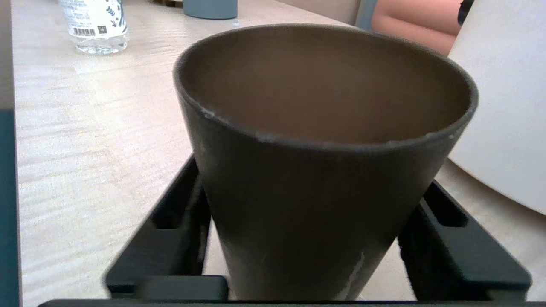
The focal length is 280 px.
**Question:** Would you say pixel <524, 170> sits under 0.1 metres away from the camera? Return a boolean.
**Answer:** false

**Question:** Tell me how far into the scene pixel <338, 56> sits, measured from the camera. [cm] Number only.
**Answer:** 10.8

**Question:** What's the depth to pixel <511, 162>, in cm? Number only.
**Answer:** 20.5

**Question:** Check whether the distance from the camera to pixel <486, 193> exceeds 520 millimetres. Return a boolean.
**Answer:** false

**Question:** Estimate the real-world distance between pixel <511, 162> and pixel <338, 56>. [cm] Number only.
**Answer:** 18.2

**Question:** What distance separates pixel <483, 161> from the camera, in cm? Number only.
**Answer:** 22.0

